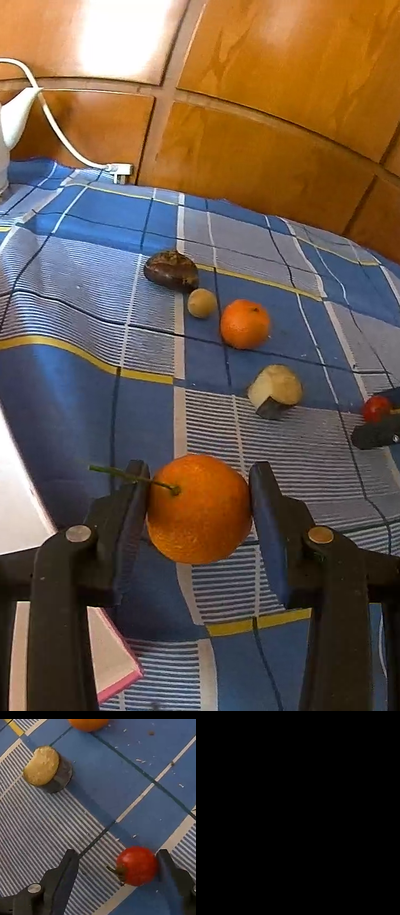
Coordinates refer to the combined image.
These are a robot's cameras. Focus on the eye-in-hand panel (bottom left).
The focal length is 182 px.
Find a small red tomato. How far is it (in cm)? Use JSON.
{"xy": [137, 866], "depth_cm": 10.5}
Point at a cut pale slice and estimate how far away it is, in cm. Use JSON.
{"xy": [46, 769], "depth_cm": 12.6}
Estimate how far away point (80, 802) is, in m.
0.142
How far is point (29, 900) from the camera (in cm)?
6.6
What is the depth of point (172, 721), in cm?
15.3
